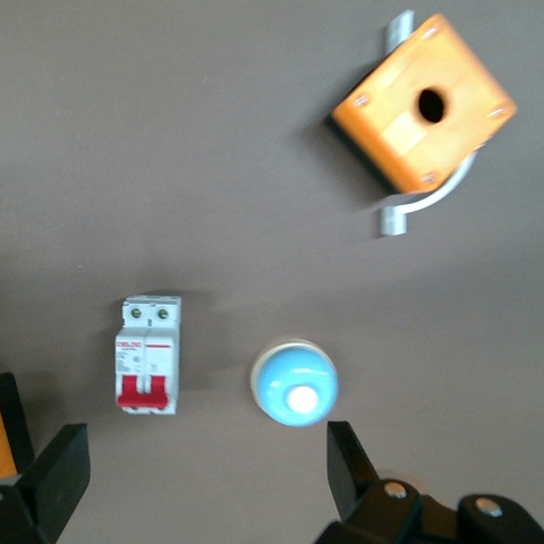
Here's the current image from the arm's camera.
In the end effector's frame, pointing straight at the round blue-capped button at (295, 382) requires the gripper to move down.
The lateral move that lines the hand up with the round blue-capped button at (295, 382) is 5 cm to the right.
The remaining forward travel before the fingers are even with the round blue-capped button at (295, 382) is 14 cm.
